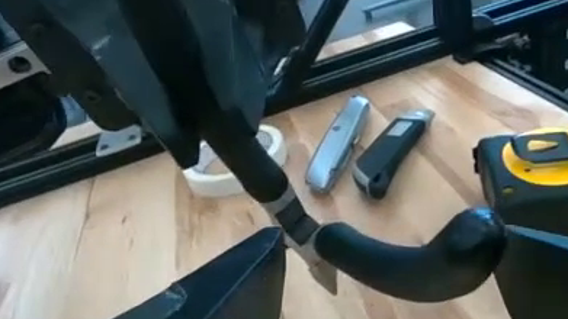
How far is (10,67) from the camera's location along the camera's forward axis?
0.175 m

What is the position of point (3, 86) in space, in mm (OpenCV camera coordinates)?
(-95, -25, 178)

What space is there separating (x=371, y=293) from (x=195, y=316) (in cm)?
24.3

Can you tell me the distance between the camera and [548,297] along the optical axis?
7.9 cm

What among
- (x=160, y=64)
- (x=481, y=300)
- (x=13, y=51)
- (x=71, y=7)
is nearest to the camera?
(x=160, y=64)

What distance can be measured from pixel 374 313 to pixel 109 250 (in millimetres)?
243

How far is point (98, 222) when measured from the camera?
1.505ft

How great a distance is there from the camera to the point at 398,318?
267mm

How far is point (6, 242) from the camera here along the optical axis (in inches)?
18.77

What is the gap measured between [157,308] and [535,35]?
1.995 ft

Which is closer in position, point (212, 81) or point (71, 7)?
point (212, 81)

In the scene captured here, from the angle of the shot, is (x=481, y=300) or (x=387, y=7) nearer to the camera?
(x=481, y=300)

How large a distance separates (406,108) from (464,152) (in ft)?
0.348

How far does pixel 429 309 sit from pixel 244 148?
190 mm

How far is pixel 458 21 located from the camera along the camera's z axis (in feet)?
1.731

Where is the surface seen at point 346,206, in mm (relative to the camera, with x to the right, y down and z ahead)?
(50, 37, 368)

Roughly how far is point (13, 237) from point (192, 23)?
0.442 meters

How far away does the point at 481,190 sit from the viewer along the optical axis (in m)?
0.335

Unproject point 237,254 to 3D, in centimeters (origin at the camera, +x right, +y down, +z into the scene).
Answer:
(-0.8, 1.7, 8.8)

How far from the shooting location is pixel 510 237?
9.5 cm

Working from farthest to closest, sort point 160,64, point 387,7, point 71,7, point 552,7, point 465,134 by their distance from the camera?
point 387,7 > point 552,7 > point 465,134 > point 71,7 > point 160,64

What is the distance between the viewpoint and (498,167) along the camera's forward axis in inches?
10.95

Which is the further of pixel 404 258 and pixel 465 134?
pixel 465 134
